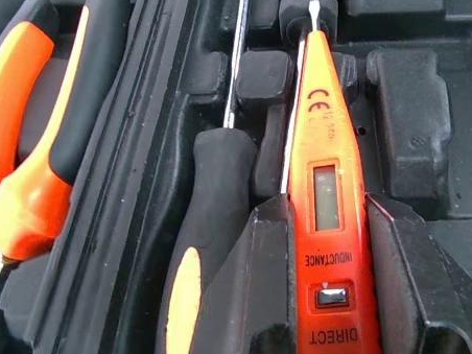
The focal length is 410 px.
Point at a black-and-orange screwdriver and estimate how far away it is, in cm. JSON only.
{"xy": [195, 290], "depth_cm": 10.1}
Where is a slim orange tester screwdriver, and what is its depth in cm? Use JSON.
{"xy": [326, 239], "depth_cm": 8.7}
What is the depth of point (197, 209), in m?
0.112
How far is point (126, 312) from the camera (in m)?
0.103
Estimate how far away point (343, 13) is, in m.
0.147
